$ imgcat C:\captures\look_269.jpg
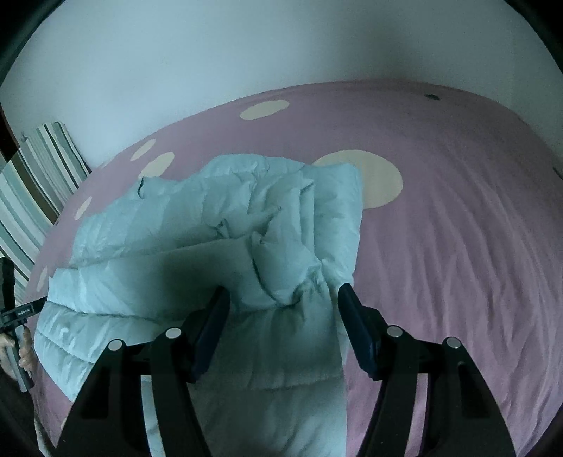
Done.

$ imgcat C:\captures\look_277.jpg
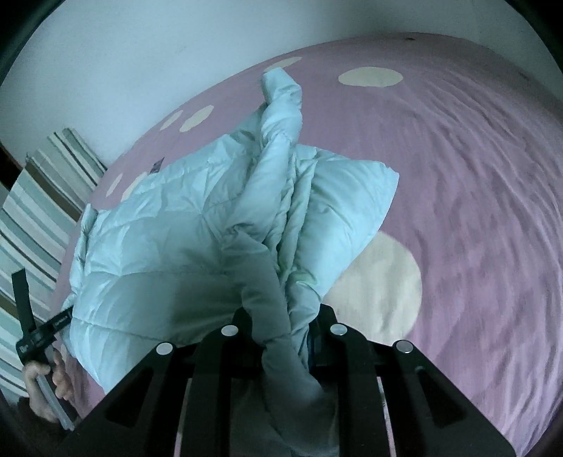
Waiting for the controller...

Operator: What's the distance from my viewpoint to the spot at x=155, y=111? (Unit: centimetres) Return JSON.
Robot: {"estimate_cm": 58.2}
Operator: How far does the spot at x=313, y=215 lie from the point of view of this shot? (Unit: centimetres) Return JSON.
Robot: {"estimate_cm": 11.7}
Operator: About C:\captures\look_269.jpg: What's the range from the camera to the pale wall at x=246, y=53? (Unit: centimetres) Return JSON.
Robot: {"estimate_cm": 40.2}
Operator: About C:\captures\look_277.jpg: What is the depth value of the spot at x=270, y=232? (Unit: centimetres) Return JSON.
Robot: {"estimate_cm": 11.5}
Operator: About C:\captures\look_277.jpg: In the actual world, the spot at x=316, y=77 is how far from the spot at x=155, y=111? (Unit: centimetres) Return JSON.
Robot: {"estimate_cm": 61.6}
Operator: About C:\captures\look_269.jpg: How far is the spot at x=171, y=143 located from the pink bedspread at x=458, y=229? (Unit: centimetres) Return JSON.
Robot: {"estimate_cm": 51.9}
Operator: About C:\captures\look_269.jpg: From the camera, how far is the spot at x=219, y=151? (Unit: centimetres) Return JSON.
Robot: {"estimate_cm": 30.1}
